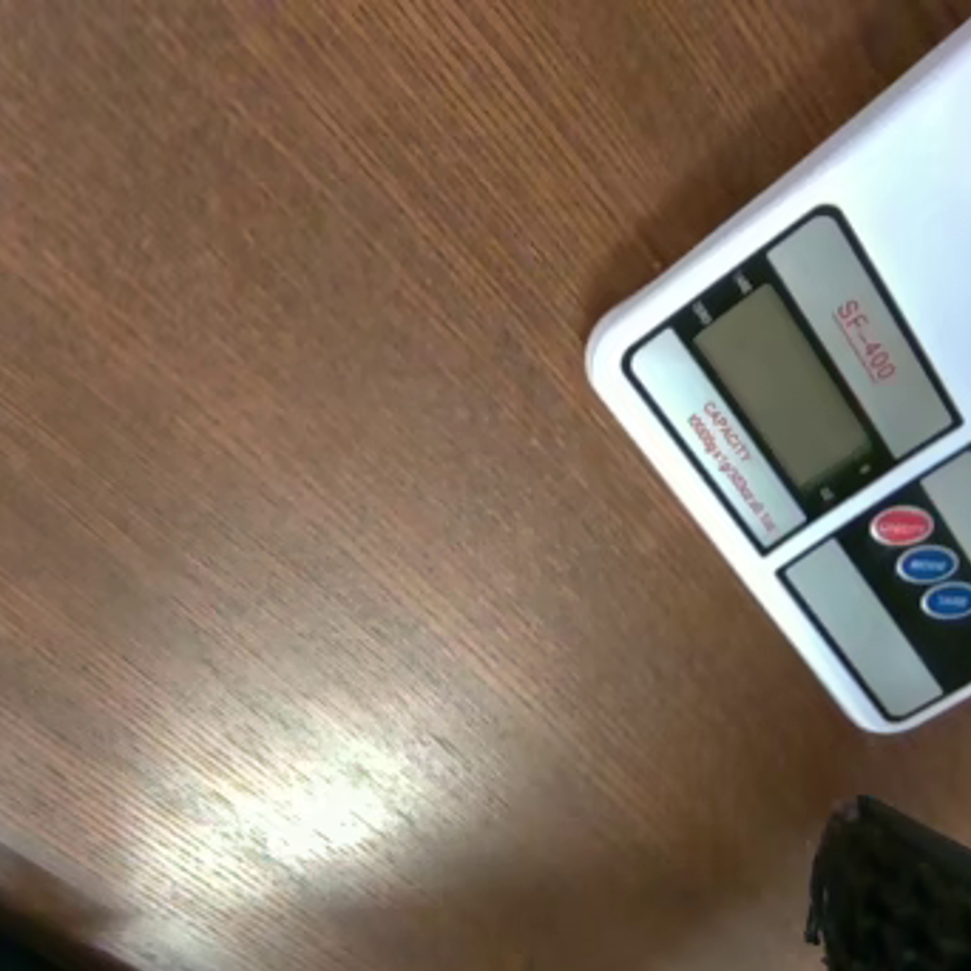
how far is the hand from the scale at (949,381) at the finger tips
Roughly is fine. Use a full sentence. The gap from the gripper tips to the scale at (949,381) is around 187 millimetres.
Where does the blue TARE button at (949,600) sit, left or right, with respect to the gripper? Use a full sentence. With respect to the fingers, the blue TARE button at (949,600) is located on the right.
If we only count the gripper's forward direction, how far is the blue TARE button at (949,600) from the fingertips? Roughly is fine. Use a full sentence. The axial distance from the jaws to the blue TARE button at (949,600) is 136 millimetres.
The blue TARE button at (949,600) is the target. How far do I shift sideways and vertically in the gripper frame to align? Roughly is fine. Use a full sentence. The alignment correction needed for the blue TARE button at (949,600) in the end effector's frame is 145 millimetres right and 55 millimetres down.
